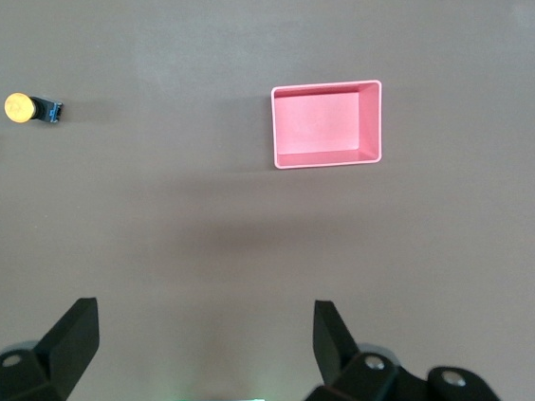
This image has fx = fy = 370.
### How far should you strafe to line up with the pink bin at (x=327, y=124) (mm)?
Right by 156 millimetres

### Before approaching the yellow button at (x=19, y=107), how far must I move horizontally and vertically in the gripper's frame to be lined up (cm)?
Left by 26.8 centimetres / up by 11.2 centimetres

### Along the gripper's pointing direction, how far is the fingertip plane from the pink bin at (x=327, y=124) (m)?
Approx. 0.402 metres

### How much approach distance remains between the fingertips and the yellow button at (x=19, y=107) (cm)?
Approx. 33.4 centimetres

